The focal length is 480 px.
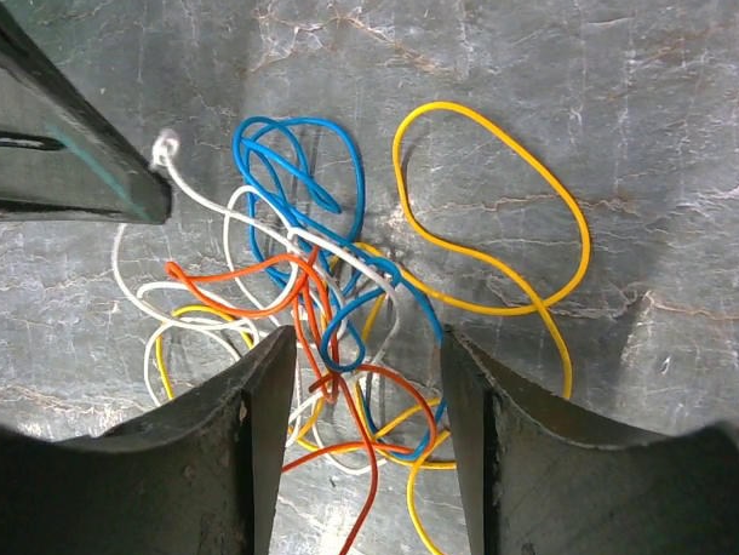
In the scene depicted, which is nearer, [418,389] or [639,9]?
[639,9]

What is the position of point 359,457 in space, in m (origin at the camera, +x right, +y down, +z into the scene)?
(-0.004, 0.065, 0.171)

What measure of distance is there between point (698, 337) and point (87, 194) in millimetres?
186

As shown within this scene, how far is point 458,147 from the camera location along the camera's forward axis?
148 mm

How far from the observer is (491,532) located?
0.298 ft

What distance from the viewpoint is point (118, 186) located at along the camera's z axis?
0.152 m

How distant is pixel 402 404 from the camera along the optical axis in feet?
0.532

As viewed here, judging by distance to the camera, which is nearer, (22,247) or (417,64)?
(417,64)

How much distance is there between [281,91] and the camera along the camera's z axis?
17.2 cm

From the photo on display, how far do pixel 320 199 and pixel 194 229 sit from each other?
0.061 meters

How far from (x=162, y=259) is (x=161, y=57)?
0.272 feet

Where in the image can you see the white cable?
(208, 204)

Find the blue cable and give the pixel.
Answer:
[293, 124]

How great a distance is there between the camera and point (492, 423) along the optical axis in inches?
3.53

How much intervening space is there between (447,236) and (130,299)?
0.147 m

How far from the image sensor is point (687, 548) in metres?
0.040

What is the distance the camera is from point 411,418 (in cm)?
16.2

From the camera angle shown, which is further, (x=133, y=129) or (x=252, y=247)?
(x=133, y=129)

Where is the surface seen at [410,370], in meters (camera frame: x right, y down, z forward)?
(0.014, 0.031, 0.160)

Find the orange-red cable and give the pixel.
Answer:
[230,278]
